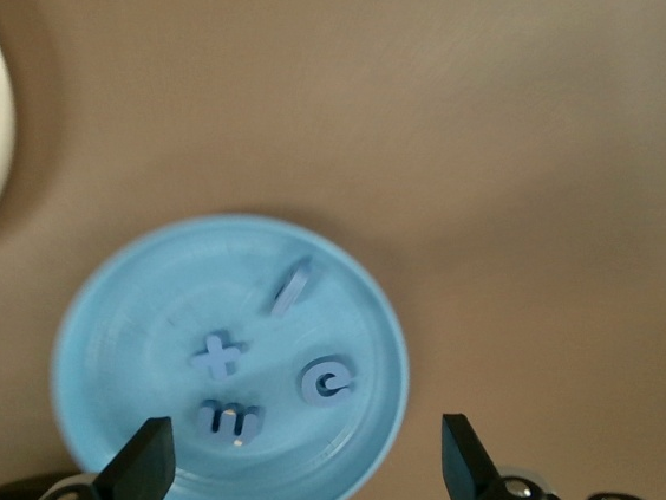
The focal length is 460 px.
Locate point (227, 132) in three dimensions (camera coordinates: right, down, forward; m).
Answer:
(-0.060, -0.066, 0.261)

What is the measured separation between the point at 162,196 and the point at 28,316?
0.352ft

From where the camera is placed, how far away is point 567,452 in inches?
12.78

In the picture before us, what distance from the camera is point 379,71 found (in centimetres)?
26.2

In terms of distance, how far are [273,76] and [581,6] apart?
0.18 meters

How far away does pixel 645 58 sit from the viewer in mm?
275

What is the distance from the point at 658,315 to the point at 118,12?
0.39 metres

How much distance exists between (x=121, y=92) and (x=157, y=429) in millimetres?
192

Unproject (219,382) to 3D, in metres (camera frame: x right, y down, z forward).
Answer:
(-0.070, 0.082, 0.281)

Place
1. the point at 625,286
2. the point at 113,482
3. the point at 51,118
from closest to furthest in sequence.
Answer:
the point at 113,482 → the point at 51,118 → the point at 625,286

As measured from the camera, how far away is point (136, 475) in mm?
120

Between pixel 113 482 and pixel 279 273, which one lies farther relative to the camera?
pixel 279 273

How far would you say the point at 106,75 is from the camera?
0.817 feet

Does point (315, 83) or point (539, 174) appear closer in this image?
point (315, 83)

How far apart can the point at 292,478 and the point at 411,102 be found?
0.24 meters

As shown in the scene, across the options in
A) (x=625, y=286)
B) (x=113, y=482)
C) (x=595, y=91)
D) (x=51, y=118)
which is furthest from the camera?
(x=625, y=286)

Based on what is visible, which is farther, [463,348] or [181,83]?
[463,348]

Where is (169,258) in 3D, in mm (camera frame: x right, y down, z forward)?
(-92, 5, 257)

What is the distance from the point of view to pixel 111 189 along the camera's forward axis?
0.26 metres

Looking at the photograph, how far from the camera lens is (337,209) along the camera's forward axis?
0.28 meters

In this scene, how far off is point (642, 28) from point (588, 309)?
176 mm

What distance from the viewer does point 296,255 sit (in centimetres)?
26.7

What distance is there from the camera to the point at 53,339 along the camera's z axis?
27.3 centimetres
